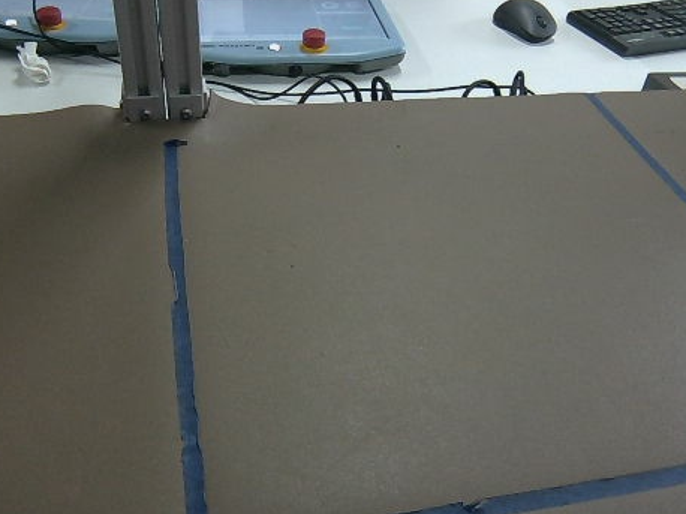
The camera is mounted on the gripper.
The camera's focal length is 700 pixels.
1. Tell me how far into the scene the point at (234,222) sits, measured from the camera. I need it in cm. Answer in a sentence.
From where the picture was taken, the point at (234,222) is about 48.9cm away.
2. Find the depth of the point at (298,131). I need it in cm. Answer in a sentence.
In this image, the depth of the point at (298,131) is roughly 58.9cm.
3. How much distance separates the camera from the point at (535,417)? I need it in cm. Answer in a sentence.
Measured from the camera, the point at (535,417) is 38.1cm away.
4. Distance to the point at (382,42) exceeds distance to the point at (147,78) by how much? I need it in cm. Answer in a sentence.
The distance from the camera to the point at (382,42) exceeds that to the point at (147,78) by 36.3cm.
